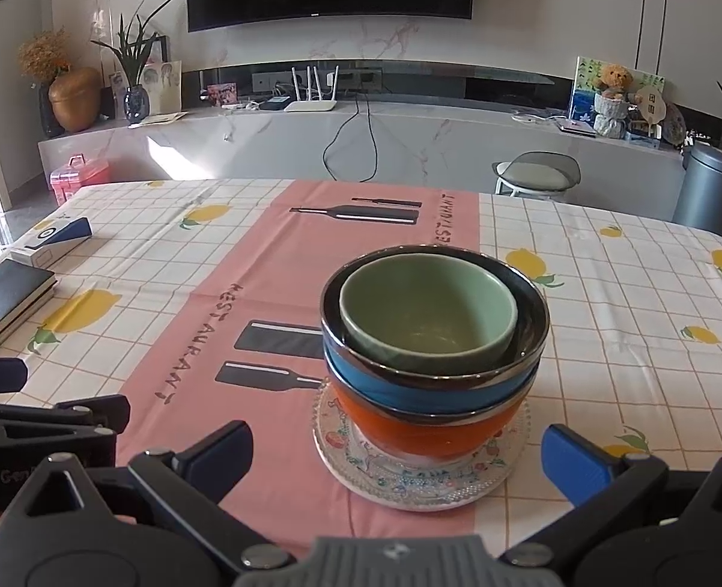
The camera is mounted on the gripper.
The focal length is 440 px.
Q: Which is nearer to us in this shot, the spot at 652,301 or the spot at 518,317? Answer in JSON.
A: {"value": "spot at 518,317"}
Q: At what distance from the camera does the pale green bowl at 427,314 appear (meters)? A rough figure will do. Answer in JSON.
A: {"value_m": 0.28}
Q: In three-dimensional space, how far apart are the spot at 269,303 and the spot at 363,361 (meters)? A rough figure will do. Answer in JSON.
A: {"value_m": 0.25}
Q: Point to a blue steel-rimmed bowl. Answer in JSON.
A: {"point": [400, 389]}
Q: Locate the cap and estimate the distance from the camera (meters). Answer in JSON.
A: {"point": null, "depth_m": null}
